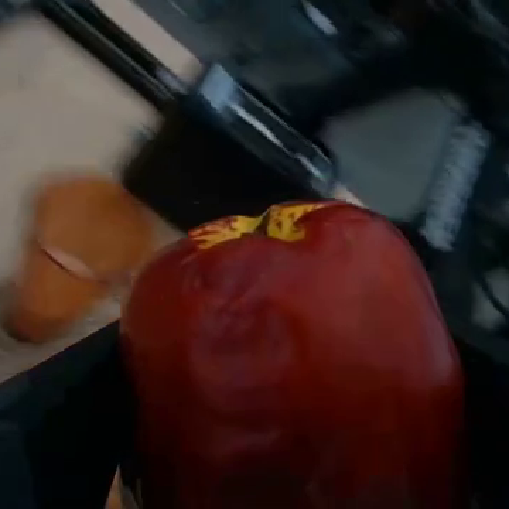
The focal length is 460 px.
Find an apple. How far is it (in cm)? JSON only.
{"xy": [290, 361], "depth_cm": 7.3}
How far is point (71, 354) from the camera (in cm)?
8.2
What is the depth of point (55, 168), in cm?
51.7
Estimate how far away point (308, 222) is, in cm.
8.6
